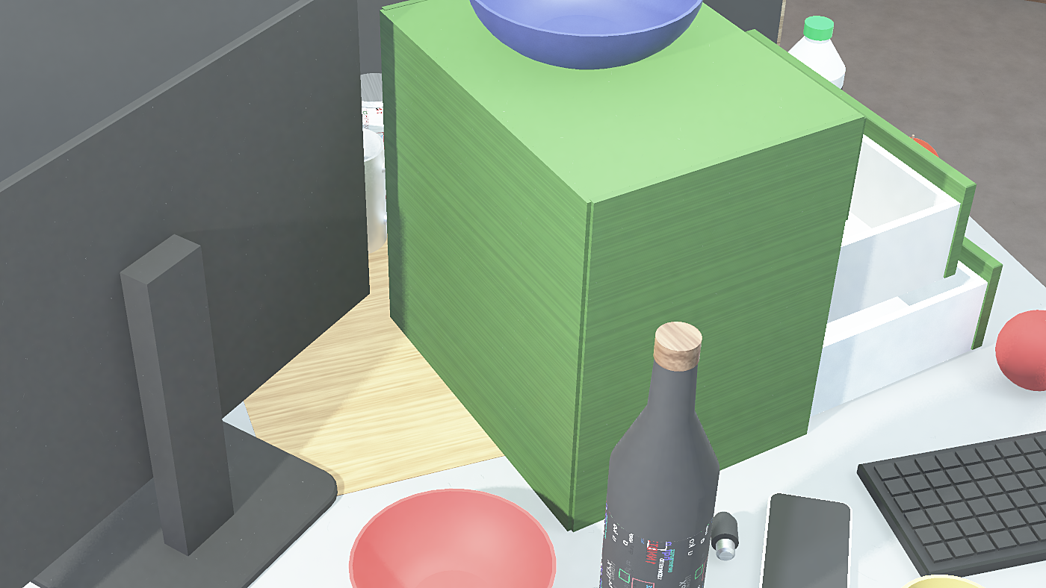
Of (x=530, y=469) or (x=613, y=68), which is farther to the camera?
(x=530, y=469)

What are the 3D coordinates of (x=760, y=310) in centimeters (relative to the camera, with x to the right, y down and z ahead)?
(18.8, 1.3, 125.8)

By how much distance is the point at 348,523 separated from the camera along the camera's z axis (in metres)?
1.29

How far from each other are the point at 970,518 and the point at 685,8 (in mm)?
476

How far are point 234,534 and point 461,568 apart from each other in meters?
0.18

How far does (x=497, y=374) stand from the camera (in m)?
1.32

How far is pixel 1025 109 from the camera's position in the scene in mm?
3632

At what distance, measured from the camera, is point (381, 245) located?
159.6 cm

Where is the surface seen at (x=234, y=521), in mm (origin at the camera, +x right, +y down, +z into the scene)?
(-233, 184, 1279)

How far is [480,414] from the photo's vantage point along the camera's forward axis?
4.538 feet

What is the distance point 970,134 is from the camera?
3538mm

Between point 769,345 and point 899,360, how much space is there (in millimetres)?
195

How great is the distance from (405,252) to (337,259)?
0.10 m

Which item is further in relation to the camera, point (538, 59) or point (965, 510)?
point (965, 510)

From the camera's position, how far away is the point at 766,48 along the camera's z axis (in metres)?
1.27

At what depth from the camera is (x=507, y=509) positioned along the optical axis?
125.1 centimetres

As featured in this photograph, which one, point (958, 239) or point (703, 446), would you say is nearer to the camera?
point (703, 446)
